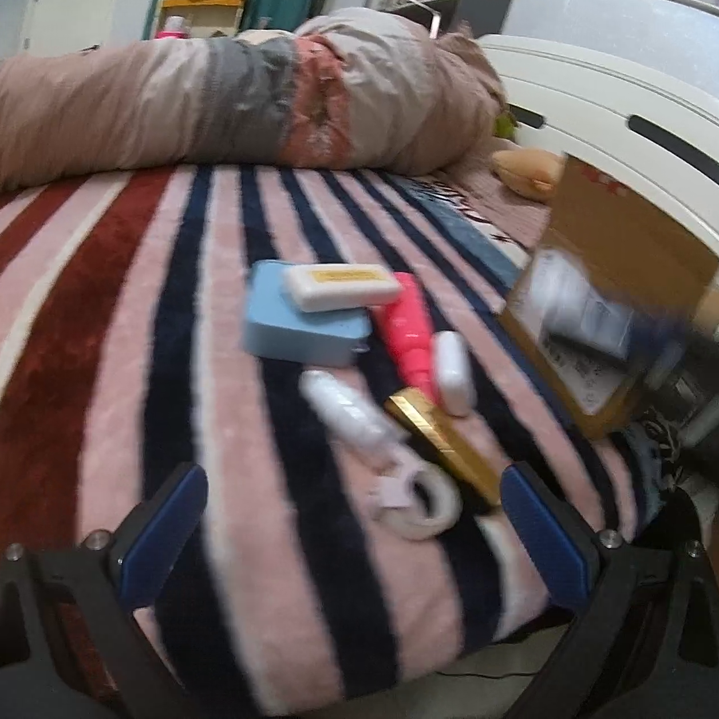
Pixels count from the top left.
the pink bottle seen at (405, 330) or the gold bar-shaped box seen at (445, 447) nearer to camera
For the pink bottle seen at (405, 330) versus the gold bar-shaped box seen at (445, 447), closer to the camera is the gold bar-shaped box.

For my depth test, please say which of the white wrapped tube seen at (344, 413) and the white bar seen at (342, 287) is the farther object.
In terms of distance to the camera, between the white wrapped tube seen at (344, 413) and the white bar seen at (342, 287) the larger belongs to the white bar.

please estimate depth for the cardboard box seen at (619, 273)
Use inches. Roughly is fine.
The camera sees the cardboard box seen at (619, 273) at a depth of 8in.

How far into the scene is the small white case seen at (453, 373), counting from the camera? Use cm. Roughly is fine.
Relative to the camera, the small white case seen at (453, 373) sits at a depth of 21cm.

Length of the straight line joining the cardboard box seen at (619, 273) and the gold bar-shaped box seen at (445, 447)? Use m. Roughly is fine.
The direct distance between the cardboard box seen at (619, 273) and the gold bar-shaped box seen at (445, 447) works out to 0.18m.

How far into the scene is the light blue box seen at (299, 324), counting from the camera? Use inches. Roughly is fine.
From the viewpoint of this photo, the light blue box seen at (299, 324) is 8in away.

